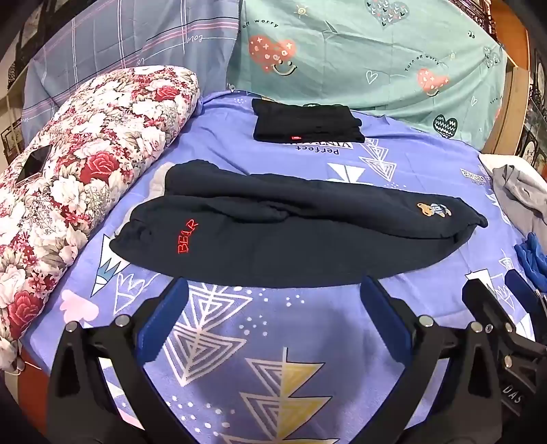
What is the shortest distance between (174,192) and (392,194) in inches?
15.33

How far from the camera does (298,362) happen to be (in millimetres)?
159

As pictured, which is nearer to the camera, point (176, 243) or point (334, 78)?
point (176, 243)

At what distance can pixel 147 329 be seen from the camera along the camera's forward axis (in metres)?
0.063

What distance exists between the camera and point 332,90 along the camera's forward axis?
0.588 m

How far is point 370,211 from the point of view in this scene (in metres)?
0.288

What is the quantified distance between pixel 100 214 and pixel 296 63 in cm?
65.9

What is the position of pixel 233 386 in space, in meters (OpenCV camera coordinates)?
(-0.034, 0.144, 0.134)

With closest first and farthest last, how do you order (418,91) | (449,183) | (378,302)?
1. (378,302)
2. (449,183)
3. (418,91)

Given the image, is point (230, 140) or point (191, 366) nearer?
point (191, 366)

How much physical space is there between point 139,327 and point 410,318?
10.9 centimetres

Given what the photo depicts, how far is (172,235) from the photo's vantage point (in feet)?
0.840

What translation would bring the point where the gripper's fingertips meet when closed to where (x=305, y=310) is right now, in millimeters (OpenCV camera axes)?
(34, 63, 73)

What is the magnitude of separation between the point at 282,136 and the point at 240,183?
0.213m

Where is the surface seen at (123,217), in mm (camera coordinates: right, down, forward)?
(-252, 0, 289)

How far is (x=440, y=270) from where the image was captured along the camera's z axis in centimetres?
23.9

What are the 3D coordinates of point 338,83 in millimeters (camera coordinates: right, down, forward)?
(217, -441, 563)

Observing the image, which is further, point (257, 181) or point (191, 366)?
point (257, 181)

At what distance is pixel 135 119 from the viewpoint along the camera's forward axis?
1.109 feet

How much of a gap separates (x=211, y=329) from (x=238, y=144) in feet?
1.244

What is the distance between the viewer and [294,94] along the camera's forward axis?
24.27 inches

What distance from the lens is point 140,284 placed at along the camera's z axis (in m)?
0.212

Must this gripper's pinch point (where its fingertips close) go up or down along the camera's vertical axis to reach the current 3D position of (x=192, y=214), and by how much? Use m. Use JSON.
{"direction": "up", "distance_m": 0.038}

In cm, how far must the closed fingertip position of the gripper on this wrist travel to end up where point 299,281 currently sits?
11.2

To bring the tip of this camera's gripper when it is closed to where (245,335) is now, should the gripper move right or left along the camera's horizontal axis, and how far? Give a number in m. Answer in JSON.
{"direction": "left", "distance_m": 0.026}

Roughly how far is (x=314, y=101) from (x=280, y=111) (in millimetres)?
209

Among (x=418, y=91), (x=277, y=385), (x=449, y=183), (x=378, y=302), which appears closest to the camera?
(x=378, y=302)
